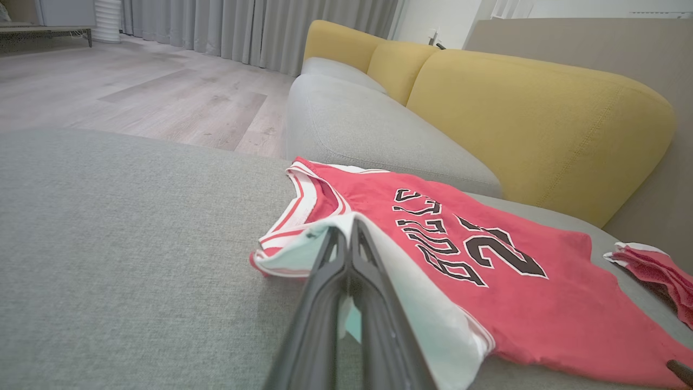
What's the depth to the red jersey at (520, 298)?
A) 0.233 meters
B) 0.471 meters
A) 0.233 meters
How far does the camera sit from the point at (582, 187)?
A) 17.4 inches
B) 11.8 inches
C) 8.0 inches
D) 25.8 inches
D) 25.8 inches
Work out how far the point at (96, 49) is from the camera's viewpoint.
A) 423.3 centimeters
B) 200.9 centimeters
B) 200.9 centimeters
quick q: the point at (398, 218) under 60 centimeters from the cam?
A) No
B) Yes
B) Yes
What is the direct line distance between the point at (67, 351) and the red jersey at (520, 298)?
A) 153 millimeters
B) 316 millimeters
B) 316 millimeters
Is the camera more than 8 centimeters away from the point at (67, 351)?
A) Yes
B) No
A) Yes
